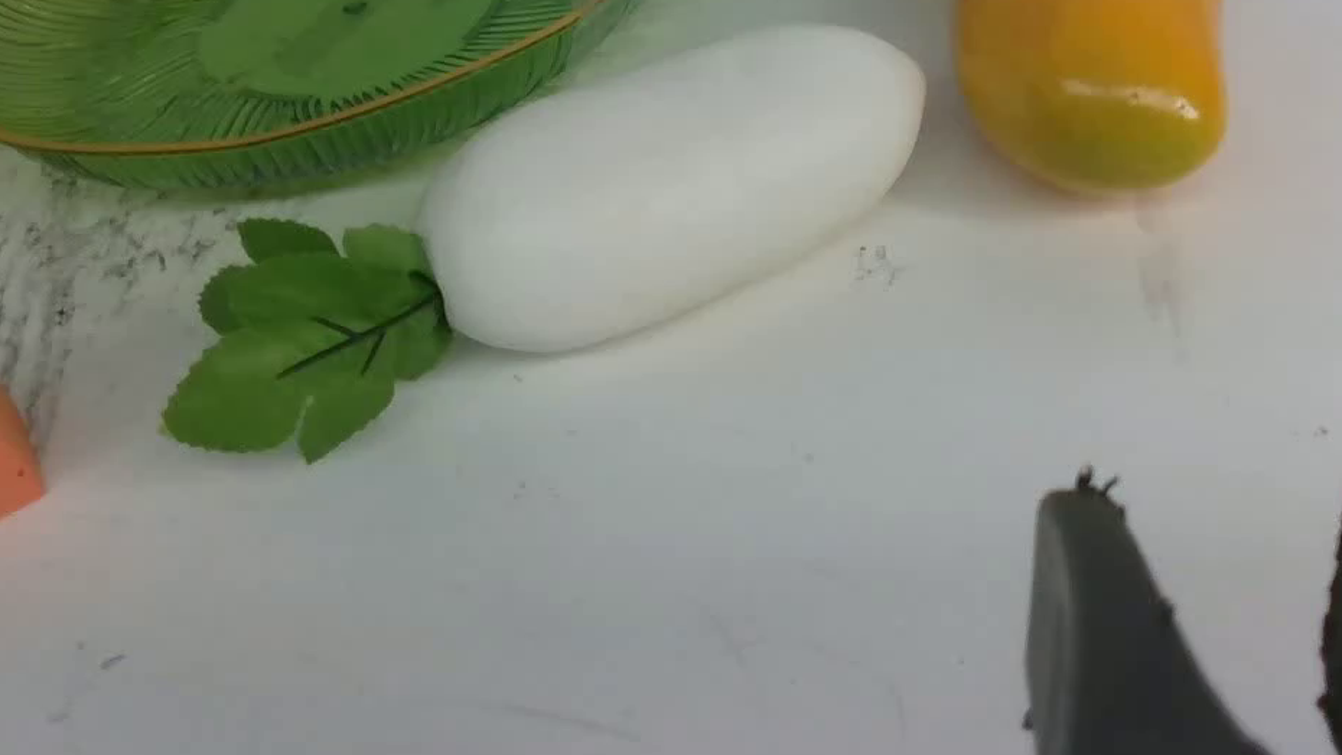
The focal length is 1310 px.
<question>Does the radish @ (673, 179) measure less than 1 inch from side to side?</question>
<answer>No.</answer>
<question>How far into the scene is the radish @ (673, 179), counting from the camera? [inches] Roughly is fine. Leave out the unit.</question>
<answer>11</answer>
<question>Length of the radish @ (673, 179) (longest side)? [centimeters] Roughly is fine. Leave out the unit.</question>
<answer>12</answer>
